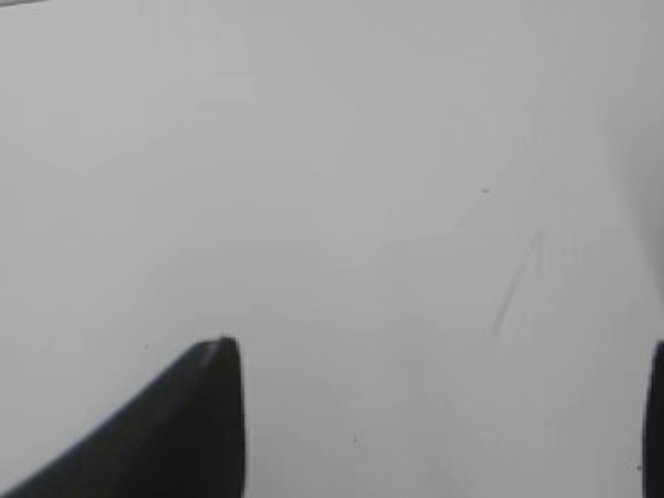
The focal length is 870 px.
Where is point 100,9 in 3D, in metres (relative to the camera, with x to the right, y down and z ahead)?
(-0.127, -0.132, 0.494)

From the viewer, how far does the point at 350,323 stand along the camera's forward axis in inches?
14.15

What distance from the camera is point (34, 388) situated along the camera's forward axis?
36.1 centimetres

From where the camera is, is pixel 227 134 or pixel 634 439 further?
pixel 227 134

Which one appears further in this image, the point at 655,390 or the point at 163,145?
the point at 163,145

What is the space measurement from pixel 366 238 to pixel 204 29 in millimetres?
168

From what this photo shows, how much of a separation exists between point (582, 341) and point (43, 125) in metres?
0.277

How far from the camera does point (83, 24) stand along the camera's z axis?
19.19 inches

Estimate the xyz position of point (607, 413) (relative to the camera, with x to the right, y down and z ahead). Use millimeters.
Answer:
(103, 62, 325)

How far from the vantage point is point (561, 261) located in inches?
14.37

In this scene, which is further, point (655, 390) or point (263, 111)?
point (263, 111)

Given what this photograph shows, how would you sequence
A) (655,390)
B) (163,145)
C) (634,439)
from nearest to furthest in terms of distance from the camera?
(655,390) → (634,439) → (163,145)

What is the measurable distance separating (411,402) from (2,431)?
6.00 inches

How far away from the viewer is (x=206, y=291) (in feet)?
1.237

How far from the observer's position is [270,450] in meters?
0.334

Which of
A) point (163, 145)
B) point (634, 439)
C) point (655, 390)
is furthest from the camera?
point (163, 145)

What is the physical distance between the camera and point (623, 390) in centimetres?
32.9

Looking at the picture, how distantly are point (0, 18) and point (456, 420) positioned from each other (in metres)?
0.338

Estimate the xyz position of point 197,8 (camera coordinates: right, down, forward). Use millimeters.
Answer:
(-74, -133, 487)

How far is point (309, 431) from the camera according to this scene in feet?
1.099

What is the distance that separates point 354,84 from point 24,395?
204 mm

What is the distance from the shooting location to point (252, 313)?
14.50 inches

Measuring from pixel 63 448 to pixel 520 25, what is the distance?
0.965ft
